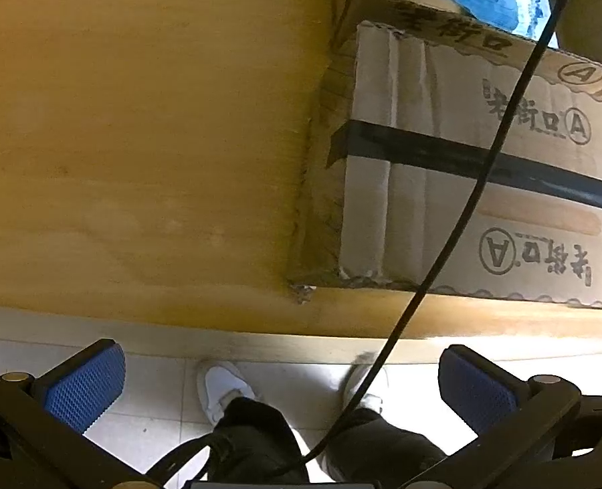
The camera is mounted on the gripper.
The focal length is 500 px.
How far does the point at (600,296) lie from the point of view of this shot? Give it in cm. 25 cm
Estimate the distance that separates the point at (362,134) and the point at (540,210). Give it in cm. 11 cm
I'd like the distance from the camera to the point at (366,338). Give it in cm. 30 cm
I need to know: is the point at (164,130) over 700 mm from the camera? nope
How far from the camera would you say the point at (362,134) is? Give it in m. 0.22 m
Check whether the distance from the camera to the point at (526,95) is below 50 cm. yep
